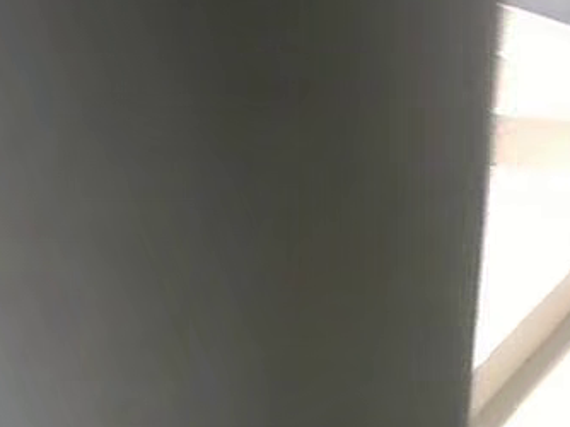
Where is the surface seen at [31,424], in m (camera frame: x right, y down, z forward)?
(-0.023, 0.019, 0.066)

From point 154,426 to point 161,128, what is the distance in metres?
0.03

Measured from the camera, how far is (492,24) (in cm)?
5.6

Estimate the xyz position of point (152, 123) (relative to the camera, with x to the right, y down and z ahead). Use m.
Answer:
(-0.010, -0.007, 0.052)

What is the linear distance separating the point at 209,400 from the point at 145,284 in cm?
1.2

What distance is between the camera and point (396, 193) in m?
0.05

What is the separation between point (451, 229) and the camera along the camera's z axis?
56 millimetres

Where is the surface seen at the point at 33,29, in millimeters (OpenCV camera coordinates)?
(-20, -14, 53)

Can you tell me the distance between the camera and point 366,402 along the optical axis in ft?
0.20

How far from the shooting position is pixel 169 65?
4.9 cm

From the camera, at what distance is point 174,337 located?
59 mm

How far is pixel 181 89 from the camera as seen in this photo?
0.05m

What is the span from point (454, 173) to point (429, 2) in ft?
0.04

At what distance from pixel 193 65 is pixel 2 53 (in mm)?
18

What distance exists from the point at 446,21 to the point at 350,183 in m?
0.01

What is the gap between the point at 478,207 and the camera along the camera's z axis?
0.192 feet

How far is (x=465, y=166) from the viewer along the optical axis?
0.06 m
